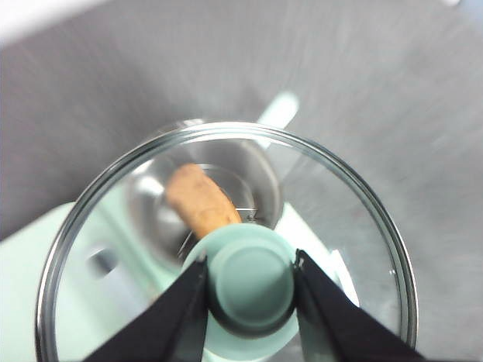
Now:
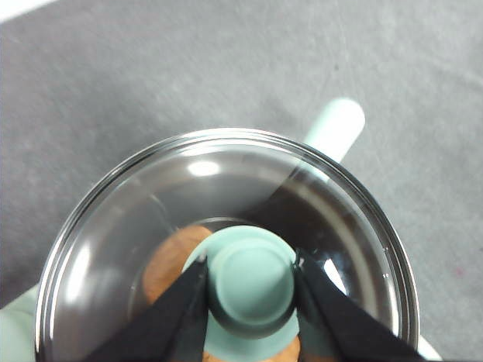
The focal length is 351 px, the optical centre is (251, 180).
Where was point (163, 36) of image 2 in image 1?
[173, 31]
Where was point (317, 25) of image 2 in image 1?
[290, 30]
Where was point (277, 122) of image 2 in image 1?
[252, 104]
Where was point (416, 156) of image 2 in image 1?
[347, 135]
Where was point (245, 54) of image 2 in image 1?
[233, 50]
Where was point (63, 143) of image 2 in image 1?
[100, 108]
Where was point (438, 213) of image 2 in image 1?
hidden
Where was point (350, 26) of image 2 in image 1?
[314, 33]
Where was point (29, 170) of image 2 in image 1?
[77, 125]
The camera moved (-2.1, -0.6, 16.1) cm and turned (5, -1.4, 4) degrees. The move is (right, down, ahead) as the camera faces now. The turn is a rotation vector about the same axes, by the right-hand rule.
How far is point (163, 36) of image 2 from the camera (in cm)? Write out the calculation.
In image 1: (173, 31)
Lens distortion: small
With the camera's turn undone = (173, 31) rotated by (-5, 1.4, -4) degrees = (175, 72)
Disparity in y = 72 - 36 = 36 px
Pixels from centre = 72 - 180 = -108 px
Depth = (focal length · move down - pixels from centre · move ahead) / disparity = (351 · (-0.6) - (-108) · 16.1) / 36 = (-210.6 - (-1738.8)) / 36 = 1528.2 / 36 = 42.5 cm
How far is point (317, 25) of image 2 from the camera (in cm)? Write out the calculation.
In image 1: (290, 30)
Lens distortion: small
With the camera's turn undone = (290, 30) rotated by (-5, 1.4, -4) degrees = (288, 62)
Disparity in y = 62 - 25 = 37 px
Pixels from centre = 62 - 180 = -118 px
Depth = (focal length · move down - pixels from centre · move ahead) / disparity = (351 · (-0.6) - (-118) · 16.1) / 37 = (-210.6 - (-1899.8)) / 37 = 1689.2 / 37 = 45.7 cm
